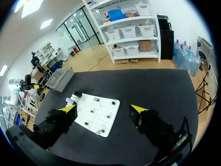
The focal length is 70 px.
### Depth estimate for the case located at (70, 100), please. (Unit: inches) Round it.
It's roughly 13 inches from the lens.

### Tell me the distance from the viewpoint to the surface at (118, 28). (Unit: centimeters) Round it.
Roughly 118 centimeters.

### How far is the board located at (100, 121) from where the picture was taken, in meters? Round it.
0.25 meters from the camera.

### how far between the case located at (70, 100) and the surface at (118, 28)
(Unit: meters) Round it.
Best guess: 1.48 meters.

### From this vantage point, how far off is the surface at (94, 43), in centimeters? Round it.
It's about 359 centimeters away.

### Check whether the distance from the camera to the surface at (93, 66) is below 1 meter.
no

